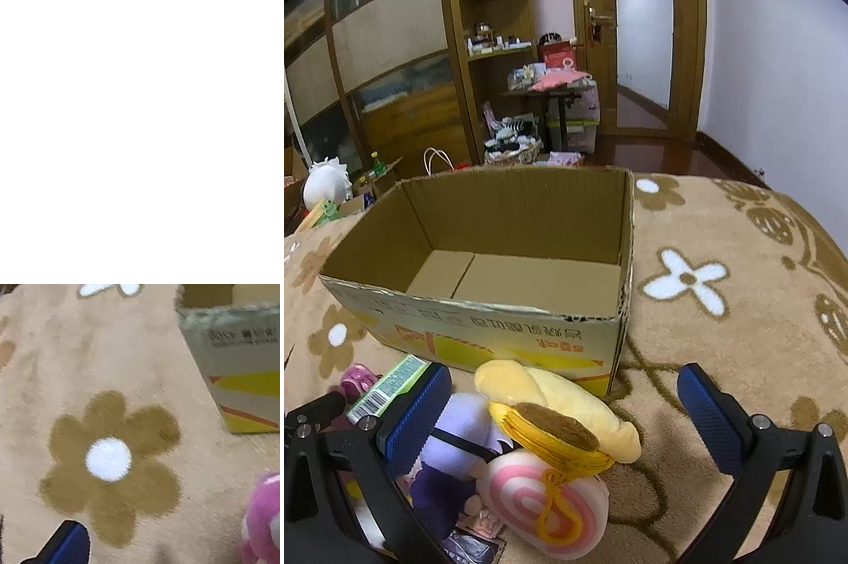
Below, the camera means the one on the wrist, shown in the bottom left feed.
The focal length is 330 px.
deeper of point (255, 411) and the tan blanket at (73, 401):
the tan blanket at (73, 401)
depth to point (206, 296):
15.9 cm
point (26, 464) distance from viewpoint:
26.8 cm
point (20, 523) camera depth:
24.6 cm
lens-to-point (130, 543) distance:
20.3 cm
